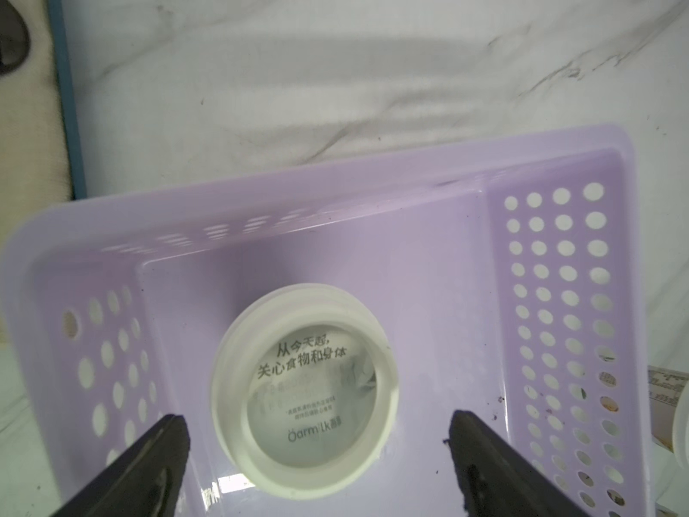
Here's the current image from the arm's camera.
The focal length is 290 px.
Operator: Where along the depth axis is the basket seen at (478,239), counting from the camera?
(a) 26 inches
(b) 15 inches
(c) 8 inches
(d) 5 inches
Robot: c
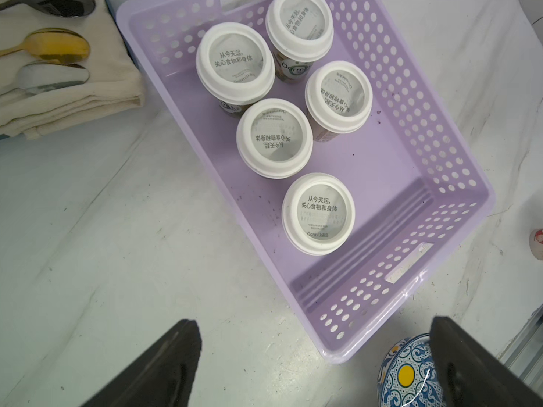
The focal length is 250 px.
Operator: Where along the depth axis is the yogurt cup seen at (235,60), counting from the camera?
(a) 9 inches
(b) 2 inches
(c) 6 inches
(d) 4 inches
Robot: a
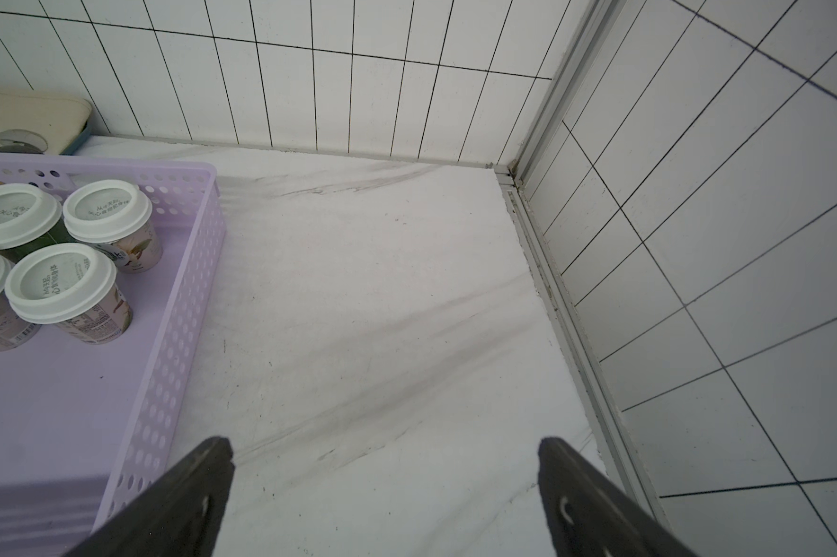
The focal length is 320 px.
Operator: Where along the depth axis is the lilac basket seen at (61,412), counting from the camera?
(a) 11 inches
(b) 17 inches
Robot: a
